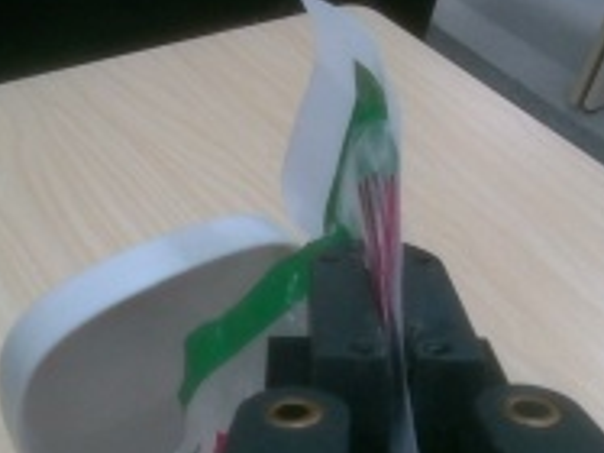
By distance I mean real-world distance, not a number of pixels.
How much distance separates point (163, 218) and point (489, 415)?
1.161 ft

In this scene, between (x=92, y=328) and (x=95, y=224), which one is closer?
(x=92, y=328)

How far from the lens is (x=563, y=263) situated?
0.425 metres

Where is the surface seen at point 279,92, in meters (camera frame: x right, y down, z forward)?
(-0.017, -0.098, 0.518)

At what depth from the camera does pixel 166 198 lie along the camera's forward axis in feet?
1.377

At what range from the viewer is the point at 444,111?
1.745 ft

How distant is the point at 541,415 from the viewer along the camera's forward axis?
0.228ft

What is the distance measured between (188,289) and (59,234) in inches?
10.73

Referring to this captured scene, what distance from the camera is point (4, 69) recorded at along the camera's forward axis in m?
0.730

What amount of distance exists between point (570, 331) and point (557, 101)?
5.502ft

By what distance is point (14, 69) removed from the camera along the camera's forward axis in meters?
0.738

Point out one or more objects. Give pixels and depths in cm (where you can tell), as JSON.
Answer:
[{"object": "white curved lid", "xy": [117, 347], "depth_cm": 13.5}, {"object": "bag", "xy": [369, 186]}]

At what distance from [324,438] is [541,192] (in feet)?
1.447

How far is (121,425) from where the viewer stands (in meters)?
0.151

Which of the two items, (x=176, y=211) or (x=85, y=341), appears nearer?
(x=85, y=341)

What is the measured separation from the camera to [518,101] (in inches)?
74.88

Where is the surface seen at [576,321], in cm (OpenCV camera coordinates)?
(15.4, 5.4, 39.1)

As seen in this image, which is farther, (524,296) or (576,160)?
(576,160)
